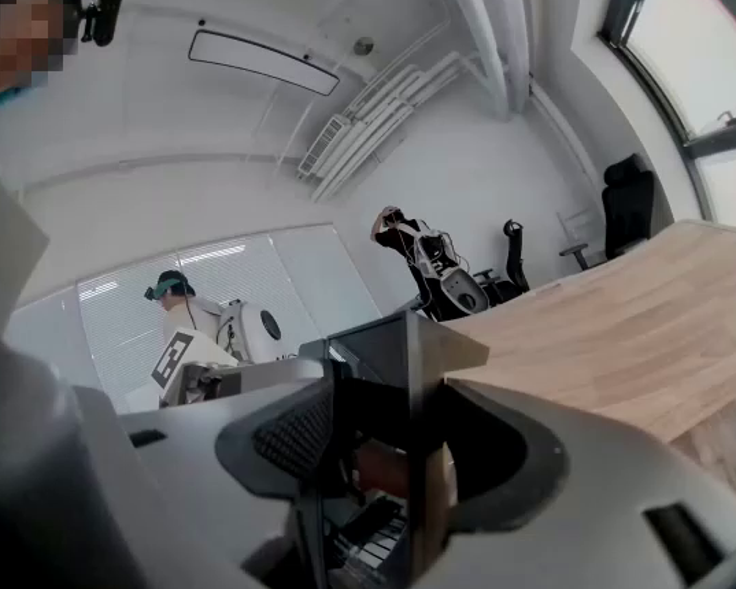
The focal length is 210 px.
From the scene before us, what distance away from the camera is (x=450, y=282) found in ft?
5.297

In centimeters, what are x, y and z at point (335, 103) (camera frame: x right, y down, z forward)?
(-44.5, -228.2, 191.1)

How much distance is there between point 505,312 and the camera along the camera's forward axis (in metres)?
0.728

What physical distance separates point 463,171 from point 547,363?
232.0 cm

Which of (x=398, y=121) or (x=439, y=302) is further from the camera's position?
(x=398, y=121)

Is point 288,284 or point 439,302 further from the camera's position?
point 288,284

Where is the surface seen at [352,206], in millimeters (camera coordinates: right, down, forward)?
(-243, -1337, 2976)

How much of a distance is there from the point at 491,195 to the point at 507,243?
55.9 cm

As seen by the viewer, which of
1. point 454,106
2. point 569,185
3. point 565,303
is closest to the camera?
point 565,303

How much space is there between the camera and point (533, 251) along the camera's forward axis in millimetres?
1771

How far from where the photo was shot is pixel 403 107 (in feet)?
5.815

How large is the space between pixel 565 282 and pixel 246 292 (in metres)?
2.456

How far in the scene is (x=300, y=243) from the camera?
261.0 centimetres

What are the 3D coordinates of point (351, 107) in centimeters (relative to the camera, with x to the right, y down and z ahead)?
(-23.4, -215.5, 187.1)

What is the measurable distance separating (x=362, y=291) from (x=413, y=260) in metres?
1.427

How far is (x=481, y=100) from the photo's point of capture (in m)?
1.514

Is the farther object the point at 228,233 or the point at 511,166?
the point at 228,233

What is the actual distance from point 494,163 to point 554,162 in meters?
0.636

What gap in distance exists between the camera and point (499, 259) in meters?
2.020

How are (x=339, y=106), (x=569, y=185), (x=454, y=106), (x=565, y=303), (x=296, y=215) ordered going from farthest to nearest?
(x=296, y=215), (x=339, y=106), (x=454, y=106), (x=569, y=185), (x=565, y=303)

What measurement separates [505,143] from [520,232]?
40.96 inches

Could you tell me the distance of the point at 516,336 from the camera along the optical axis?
0.543 m

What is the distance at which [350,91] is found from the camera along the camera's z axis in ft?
5.912
